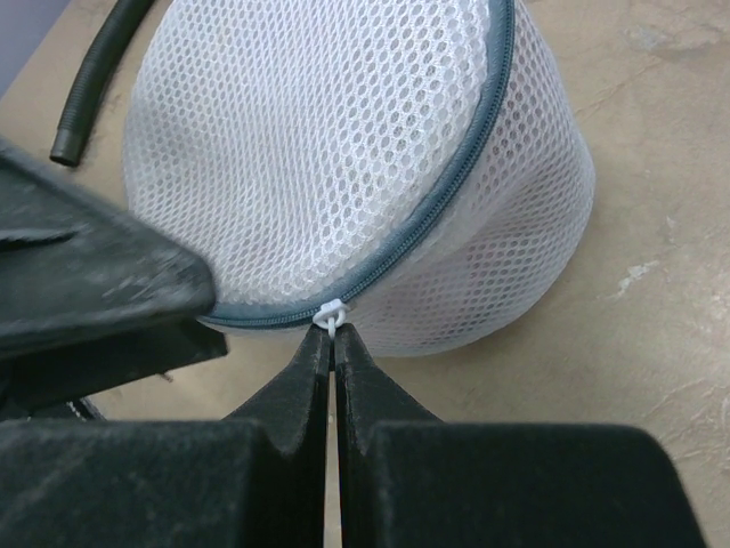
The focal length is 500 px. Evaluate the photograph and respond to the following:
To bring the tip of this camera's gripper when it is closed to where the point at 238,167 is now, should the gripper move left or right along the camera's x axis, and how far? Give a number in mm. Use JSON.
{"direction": "left", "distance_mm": 33}

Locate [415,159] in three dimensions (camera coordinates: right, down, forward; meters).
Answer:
(0.014, -0.031, 0.138)

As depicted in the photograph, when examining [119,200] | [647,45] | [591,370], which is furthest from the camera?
[119,200]

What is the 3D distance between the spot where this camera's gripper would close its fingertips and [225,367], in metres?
0.174

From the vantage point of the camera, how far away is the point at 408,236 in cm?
13.9

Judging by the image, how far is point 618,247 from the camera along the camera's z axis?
0.237m

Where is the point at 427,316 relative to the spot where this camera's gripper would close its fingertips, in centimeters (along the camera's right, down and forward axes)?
(3.3, -0.1, 4.0)

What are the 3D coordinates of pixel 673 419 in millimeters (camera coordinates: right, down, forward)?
(125, 59, 205)

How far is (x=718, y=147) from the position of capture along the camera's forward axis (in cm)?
23.6

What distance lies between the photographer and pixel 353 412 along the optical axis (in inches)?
3.18

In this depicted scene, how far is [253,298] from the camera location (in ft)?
0.482

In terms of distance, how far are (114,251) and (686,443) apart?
0.715ft

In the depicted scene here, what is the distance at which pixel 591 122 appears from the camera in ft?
0.866

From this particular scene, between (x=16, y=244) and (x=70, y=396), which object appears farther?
(x=70, y=396)

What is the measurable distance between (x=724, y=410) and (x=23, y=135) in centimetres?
62.3

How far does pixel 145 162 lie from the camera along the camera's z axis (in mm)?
188

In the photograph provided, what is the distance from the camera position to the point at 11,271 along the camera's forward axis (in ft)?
0.335

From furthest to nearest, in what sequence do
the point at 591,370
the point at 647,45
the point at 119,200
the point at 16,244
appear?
the point at 119,200 → the point at 647,45 → the point at 591,370 → the point at 16,244

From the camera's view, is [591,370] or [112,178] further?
[112,178]

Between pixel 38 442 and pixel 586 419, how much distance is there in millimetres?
225

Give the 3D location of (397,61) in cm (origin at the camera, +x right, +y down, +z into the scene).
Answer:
(0.9, -6.3, 14.8)

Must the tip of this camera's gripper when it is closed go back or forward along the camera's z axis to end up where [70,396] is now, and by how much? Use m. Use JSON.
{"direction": "forward", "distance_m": 0.019}

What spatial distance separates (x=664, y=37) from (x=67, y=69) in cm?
54.6

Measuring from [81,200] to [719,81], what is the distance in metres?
0.282

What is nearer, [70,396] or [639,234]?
[70,396]

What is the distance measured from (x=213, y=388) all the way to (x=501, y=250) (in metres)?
0.199

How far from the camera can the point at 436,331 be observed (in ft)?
0.653
